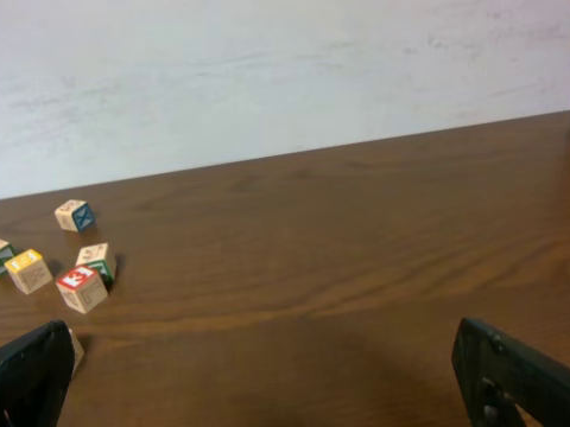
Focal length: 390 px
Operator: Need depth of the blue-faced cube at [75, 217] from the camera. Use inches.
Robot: 18.9
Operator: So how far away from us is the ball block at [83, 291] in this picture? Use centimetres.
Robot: 35.3
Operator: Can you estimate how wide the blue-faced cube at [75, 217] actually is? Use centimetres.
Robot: 4.2
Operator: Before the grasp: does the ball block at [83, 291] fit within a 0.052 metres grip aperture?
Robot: yes
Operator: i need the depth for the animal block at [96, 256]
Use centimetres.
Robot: 38.2
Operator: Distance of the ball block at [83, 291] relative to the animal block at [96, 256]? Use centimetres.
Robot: 4.1
